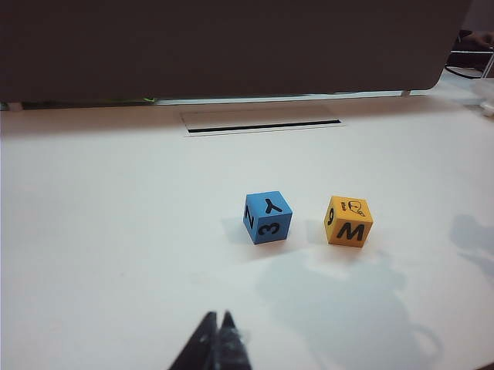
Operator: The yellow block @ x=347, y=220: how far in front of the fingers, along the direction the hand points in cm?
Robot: 32.9 centimetres
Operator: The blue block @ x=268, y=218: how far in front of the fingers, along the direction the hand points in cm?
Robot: 31.8 centimetres
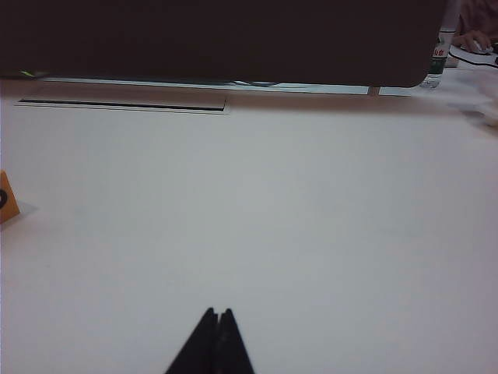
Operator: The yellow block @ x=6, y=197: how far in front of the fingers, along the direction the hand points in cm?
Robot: 22.4 centimetres
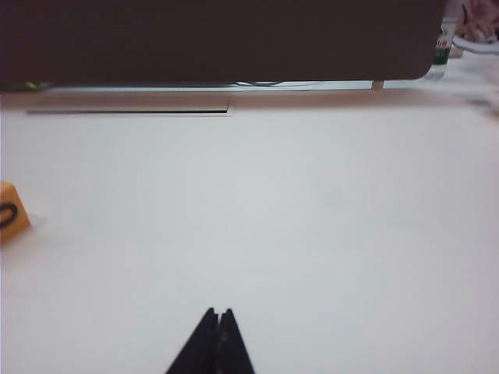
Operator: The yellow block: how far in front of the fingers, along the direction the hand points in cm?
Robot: 21.6 centimetres
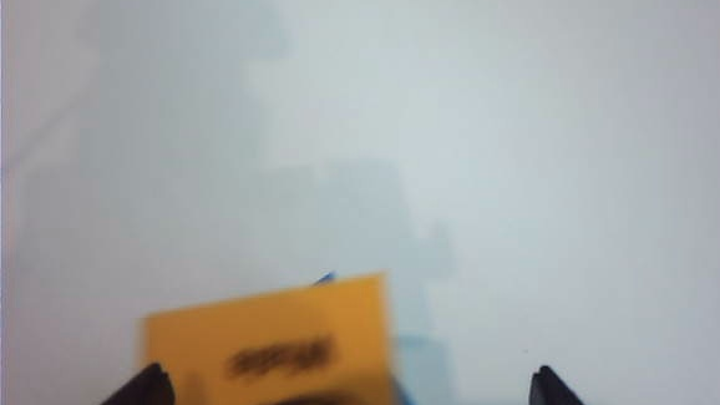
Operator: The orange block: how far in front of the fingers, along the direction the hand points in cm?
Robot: 1.4 centimetres
